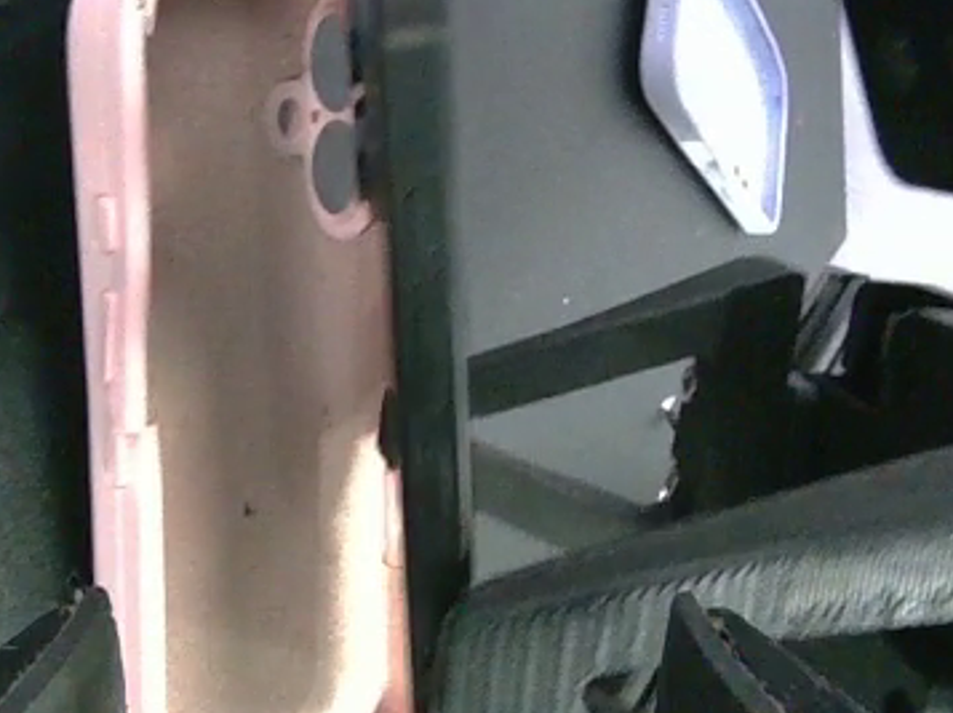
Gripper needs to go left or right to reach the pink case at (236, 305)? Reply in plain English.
The side of the gripper that the pink case at (236, 305) is on is the left.
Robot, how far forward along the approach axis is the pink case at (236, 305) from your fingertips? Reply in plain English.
Depth-wise, along the approach, the pink case at (236, 305) lies in front of the fingers by 0.076 meters.
